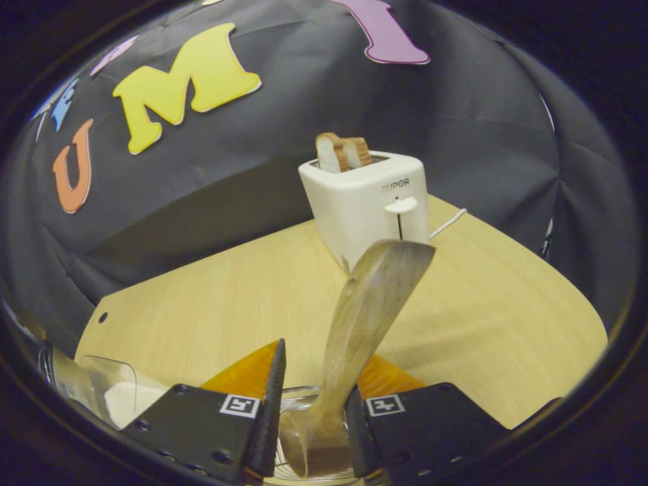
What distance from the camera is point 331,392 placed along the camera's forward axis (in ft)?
0.274

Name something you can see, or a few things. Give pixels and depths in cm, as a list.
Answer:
- wooden spoon [372,304]: 7.9 cm
- toaster [367,202]: 22.8 cm

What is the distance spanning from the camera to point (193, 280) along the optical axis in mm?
417

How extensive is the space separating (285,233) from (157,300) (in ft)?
1.152

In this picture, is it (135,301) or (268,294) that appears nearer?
(268,294)

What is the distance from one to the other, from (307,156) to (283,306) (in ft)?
1.034

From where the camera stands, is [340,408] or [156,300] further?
[156,300]

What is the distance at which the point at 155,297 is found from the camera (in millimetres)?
396

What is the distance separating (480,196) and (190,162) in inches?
26.56

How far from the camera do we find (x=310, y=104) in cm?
34.1

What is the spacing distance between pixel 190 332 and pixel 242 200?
318 millimetres

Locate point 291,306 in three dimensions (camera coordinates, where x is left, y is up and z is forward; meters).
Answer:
(0.043, -0.098, 0.294)

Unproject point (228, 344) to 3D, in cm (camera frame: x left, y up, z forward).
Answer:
(12.6, -15.2, 24.7)

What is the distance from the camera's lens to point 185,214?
0.444m

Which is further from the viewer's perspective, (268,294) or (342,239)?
(268,294)

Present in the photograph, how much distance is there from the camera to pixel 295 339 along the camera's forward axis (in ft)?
0.795

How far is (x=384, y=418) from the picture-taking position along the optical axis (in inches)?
2.07

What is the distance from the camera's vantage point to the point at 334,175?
0.261 metres
